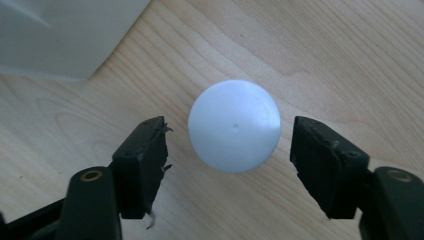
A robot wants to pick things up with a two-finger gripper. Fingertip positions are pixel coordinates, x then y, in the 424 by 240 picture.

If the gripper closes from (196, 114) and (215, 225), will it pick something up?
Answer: No

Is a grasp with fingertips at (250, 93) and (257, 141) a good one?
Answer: No

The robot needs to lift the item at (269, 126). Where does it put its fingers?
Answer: [[194, 166], [260, 74]]

